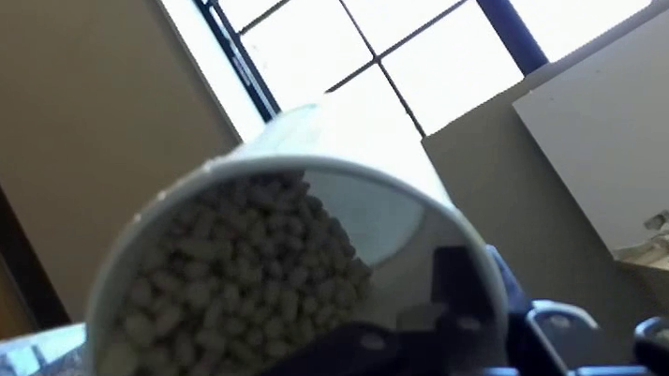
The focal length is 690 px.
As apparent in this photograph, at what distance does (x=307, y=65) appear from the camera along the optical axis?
8.730 feet

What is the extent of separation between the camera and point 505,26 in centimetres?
252.6

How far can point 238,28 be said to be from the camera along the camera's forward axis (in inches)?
108.16

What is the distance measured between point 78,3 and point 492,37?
56.33 inches

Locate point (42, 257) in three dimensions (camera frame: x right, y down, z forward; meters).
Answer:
(-0.891, 0.213, 2.105)

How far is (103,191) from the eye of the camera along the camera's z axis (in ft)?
6.946

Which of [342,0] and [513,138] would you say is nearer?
[513,138]

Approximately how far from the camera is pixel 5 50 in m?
2.245

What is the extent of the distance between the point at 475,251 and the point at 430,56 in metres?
2.499

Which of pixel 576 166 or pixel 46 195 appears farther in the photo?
pixel 46 195

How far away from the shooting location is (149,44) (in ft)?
7.142

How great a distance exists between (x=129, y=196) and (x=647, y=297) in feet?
4.925

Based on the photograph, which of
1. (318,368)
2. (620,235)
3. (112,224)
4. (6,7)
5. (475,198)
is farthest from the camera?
(6,7)

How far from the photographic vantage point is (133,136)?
84.09 inches

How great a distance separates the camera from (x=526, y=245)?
6.197 ft

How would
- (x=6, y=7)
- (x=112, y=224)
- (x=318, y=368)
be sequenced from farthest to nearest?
(x=6, y=7)
(x=112, y=224)
(x=318, y=368)

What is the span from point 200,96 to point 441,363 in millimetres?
2068

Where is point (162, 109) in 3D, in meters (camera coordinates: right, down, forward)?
(-0.529, -0.241, 2.137)

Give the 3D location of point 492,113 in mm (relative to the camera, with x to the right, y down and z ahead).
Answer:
(451, -211, 1972)

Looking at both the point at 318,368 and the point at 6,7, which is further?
the point at 6,7

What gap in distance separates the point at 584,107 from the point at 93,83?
1.467 metres

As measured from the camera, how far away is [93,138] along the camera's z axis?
84.80 inches

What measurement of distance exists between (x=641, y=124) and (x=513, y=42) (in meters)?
0.827
